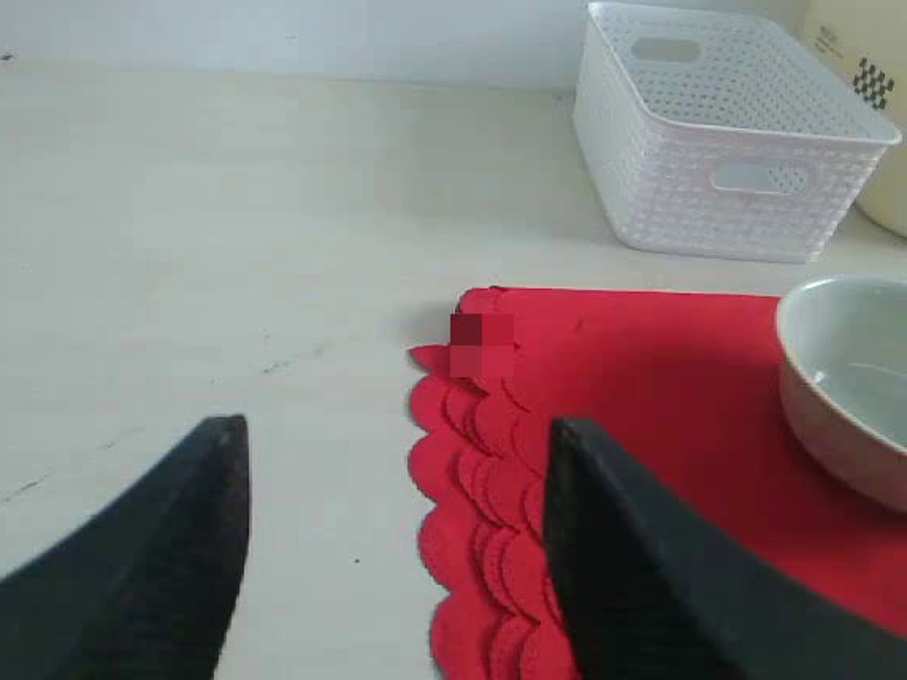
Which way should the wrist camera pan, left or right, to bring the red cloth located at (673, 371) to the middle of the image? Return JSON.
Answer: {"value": "right"}
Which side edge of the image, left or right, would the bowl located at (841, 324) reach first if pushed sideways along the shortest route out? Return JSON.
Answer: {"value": "right"}
